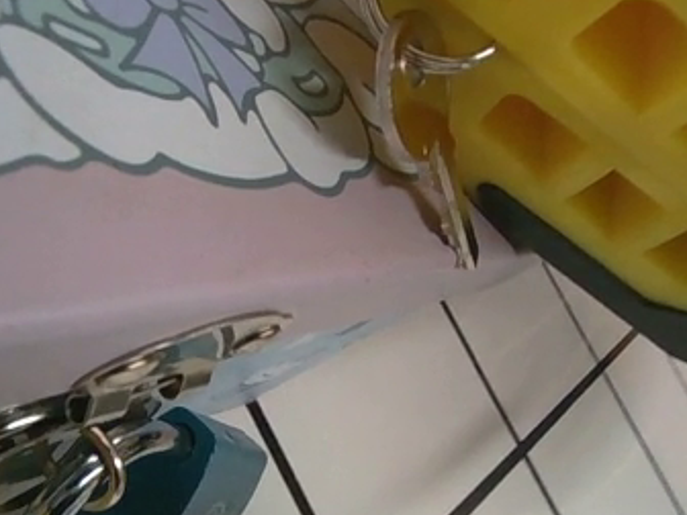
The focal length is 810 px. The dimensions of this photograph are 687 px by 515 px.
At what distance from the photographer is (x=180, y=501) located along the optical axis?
0.088 metres

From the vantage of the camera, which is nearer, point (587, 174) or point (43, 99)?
point (43, 99)

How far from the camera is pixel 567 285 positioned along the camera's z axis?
0.345 m

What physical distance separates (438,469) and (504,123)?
133mm

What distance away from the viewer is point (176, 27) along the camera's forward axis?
0.227 feet

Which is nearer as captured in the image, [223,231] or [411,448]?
[223,231]

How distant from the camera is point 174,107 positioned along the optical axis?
0.064 metres

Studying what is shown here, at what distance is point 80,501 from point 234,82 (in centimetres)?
4.3

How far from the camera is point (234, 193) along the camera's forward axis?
0.065m

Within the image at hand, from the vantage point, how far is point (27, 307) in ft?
0.150

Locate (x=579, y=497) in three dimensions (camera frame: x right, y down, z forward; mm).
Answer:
(76, 77, 257)

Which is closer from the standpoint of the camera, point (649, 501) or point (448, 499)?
point (448, 499)

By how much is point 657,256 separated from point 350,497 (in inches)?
4.02

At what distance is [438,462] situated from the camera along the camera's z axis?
0.205 metres

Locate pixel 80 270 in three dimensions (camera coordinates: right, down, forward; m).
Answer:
(-0.016, 0.001, 0.050)

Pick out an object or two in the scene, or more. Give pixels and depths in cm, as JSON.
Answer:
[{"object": "padlock", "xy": [150, 507], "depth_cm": 8.8}, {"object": "key", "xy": [446, 201], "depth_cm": 9.3}]

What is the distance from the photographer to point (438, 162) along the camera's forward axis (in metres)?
0.092
